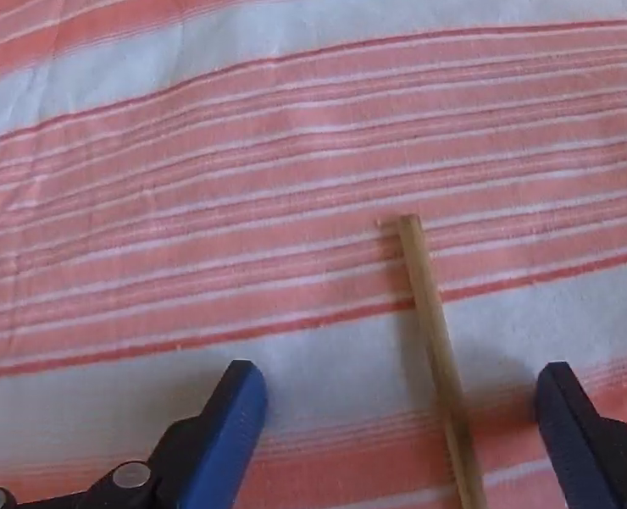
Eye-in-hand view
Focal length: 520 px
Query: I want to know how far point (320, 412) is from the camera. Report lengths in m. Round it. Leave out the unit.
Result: 0.12
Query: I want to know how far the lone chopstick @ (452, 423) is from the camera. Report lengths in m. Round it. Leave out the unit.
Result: 0.12
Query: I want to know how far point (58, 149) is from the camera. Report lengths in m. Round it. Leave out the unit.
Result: 0.15
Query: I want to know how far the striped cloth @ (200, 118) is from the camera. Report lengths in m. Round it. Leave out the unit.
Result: 0.15
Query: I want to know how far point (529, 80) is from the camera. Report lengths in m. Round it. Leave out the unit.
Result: 0.14
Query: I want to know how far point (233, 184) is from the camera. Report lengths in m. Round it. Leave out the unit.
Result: 0.14
